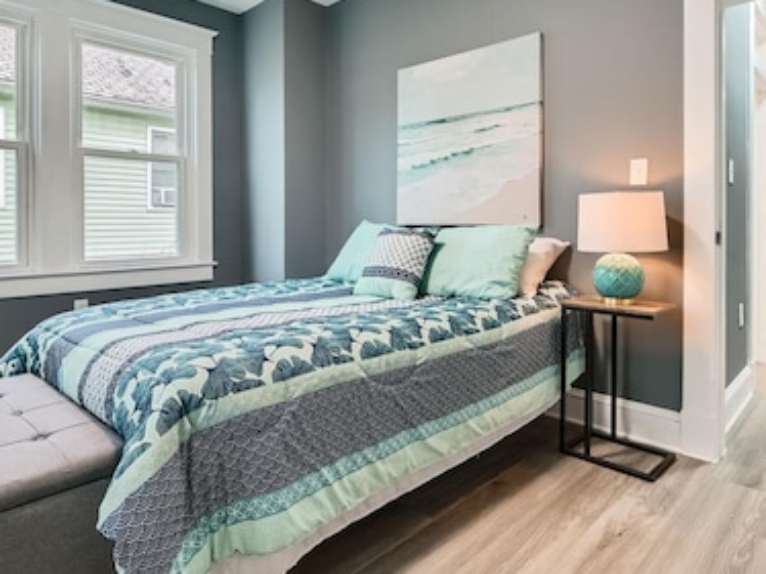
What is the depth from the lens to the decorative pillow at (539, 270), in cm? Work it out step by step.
Edge pixels: (562, 240), (522, 296)
Actual span across the line of sight ~ 33.7 cm
Span in the image = sqrt((562 - 522)**2 + (296 - 240)**2) = 69 px
Focal length ~ 530 px
Depth = focal length * actual span / span in the image = 530 * 33.7 / 69 = 258.9 cm
